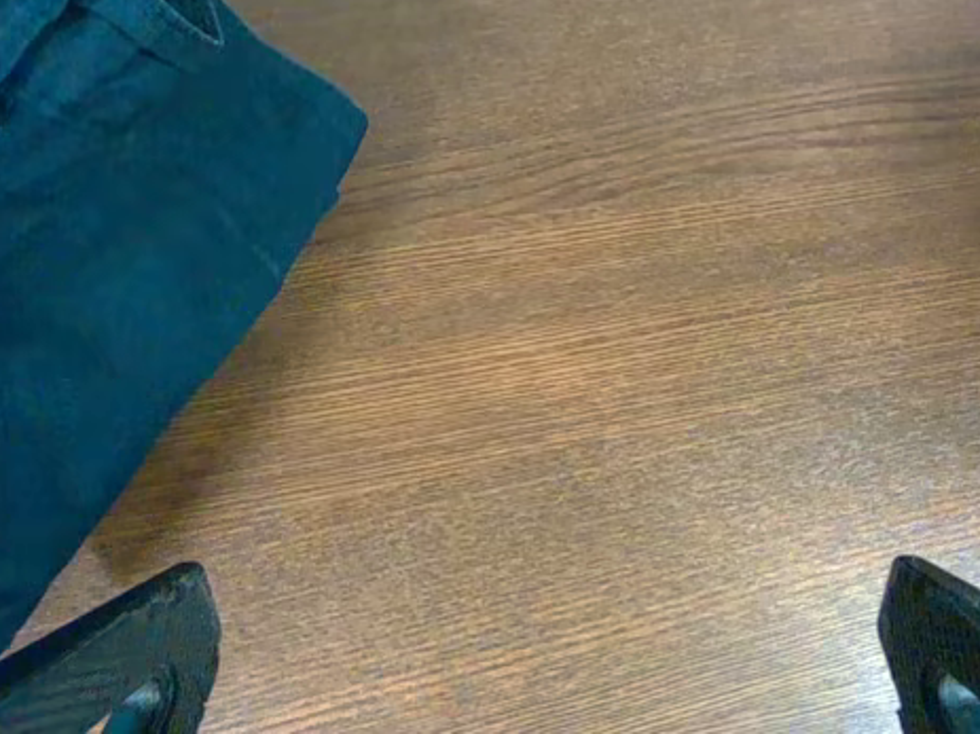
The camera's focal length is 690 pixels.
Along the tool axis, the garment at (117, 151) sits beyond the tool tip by 12.4cm.
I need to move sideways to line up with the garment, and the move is 12.1cm left.
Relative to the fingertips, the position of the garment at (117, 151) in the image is higher.
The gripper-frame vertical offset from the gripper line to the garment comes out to 4.0cm up.
